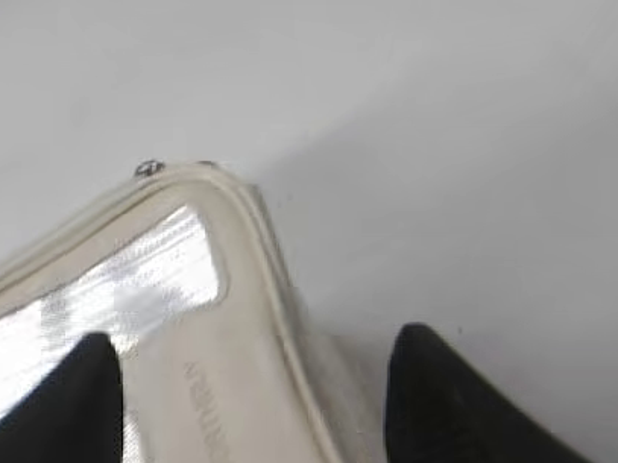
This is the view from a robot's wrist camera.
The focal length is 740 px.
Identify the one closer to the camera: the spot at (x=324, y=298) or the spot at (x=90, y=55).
the spot at (x=324, y=298)

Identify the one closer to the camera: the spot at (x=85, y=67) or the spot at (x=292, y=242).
the spot at (x=292, y=242)

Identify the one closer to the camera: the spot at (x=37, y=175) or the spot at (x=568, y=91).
the spot at (x=568, y=91)

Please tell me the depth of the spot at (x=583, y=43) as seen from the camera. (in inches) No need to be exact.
14 inches

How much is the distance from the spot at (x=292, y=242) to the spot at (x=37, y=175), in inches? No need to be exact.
7 inches

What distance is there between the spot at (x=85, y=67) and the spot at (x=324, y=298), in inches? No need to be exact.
10 inches

